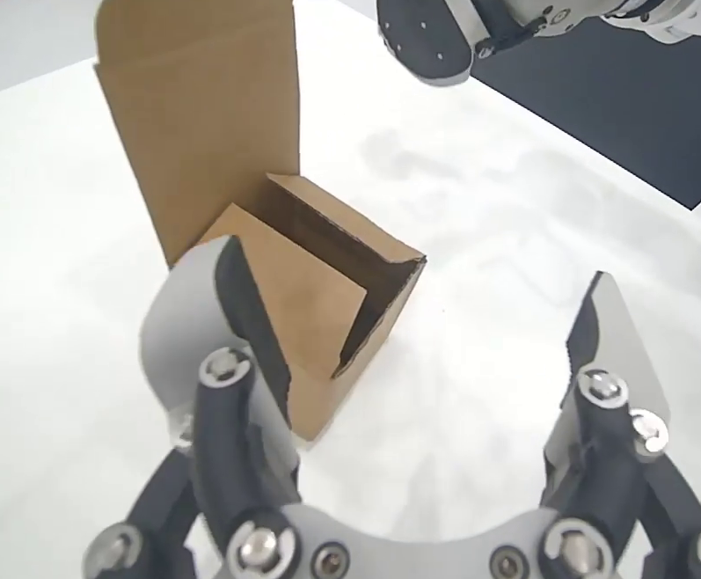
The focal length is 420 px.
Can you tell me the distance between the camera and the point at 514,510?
0.222 metres

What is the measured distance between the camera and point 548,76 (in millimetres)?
920

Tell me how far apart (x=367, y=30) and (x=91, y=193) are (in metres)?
0.375

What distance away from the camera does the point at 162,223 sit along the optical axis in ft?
0.518

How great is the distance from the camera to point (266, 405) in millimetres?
85

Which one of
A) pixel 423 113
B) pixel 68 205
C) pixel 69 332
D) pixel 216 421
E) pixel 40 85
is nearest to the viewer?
pixel 216 421

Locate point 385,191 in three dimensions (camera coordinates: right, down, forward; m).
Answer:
(0.029, -0.081, 0.346)

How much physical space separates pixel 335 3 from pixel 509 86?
65.1 centimetres

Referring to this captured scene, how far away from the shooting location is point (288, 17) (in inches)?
6.13

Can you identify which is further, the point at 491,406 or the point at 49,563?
the point at 491,406

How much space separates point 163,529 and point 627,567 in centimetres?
25.8

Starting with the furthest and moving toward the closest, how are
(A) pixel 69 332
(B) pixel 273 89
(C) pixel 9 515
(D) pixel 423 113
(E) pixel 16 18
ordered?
(E) pixel 16 18 → (D) pixel 423 113 → (A) pixel 69 332 → (C) pixel 9 515 → (B) pixel 273 89

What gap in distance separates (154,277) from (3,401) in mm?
92

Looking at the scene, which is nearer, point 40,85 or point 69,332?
point 69,332

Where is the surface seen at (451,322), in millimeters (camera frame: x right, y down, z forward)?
(69, 23, 285)

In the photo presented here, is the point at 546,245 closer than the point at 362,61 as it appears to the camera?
Yes

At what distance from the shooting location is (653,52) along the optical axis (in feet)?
2.495

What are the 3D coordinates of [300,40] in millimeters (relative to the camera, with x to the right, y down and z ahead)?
(-55, -268, 452)

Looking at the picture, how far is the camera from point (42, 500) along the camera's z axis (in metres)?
0.197

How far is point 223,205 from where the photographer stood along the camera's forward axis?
0.183 metres

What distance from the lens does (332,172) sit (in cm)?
34.7

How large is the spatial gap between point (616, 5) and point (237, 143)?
206 mm

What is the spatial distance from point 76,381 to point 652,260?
450mm
